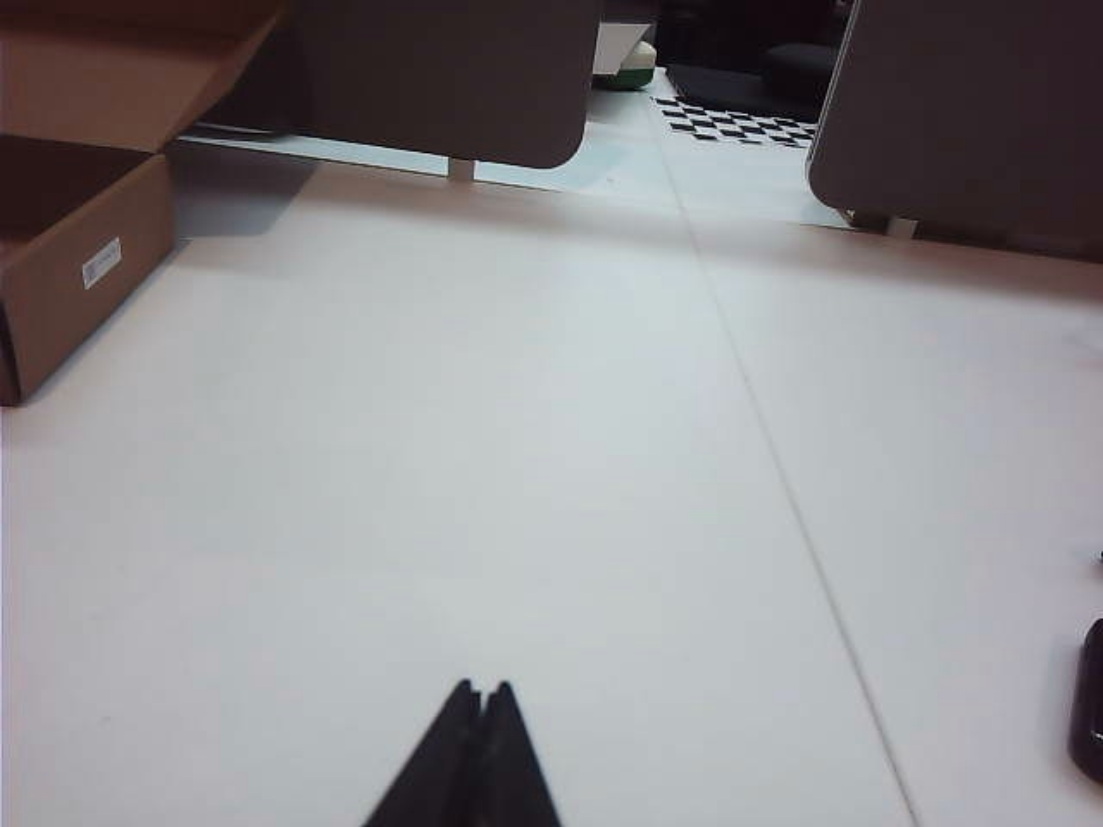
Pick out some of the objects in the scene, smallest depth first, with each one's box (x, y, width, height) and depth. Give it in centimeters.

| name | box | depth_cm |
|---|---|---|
| brown cardboard box | [0, 0, 281, 405] | 52.5 |
| dark gray divider panel | [205, 0, 396, 167] | 63.8 |
| dark gray divider panel | [808, 0, 295, 239] | 65.4 |
| black and white checkerboard | [653, 98, 162, 50] | 101.3 |
| green and white object | [600, 41, 57, 49] | 109.2 |

